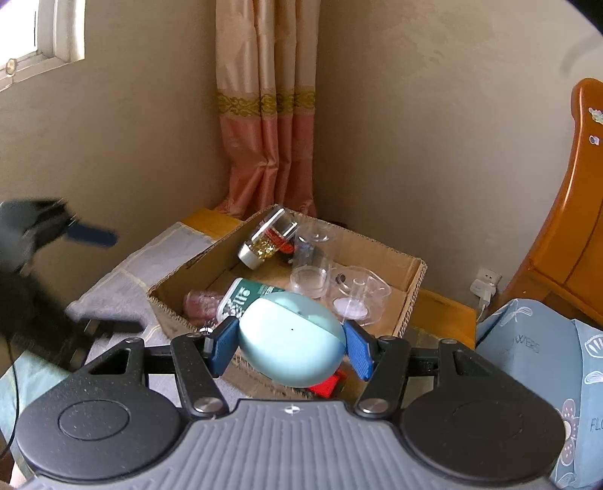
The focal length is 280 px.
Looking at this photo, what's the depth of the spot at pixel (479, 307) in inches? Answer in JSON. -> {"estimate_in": 30.0}
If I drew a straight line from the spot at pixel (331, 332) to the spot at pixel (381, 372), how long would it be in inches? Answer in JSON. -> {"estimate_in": 2.2}
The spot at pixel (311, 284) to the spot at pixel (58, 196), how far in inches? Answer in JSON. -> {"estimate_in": 20.9}
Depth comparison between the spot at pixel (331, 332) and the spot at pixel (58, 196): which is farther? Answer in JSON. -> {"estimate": "spot at pixel (58, 196)"}
